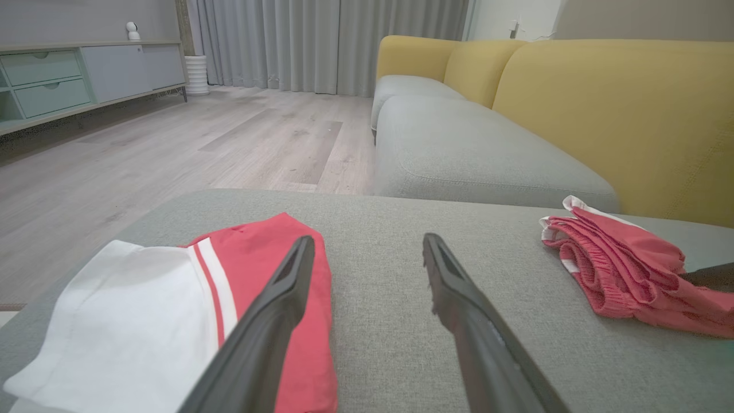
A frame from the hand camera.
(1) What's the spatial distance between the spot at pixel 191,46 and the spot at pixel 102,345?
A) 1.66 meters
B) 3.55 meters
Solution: B)
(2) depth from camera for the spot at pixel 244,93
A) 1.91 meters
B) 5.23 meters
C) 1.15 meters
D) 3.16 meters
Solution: D)
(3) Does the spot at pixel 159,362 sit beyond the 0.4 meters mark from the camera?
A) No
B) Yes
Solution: A)
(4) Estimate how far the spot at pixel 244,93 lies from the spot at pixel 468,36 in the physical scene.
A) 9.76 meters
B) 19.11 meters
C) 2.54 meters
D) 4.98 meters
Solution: C)
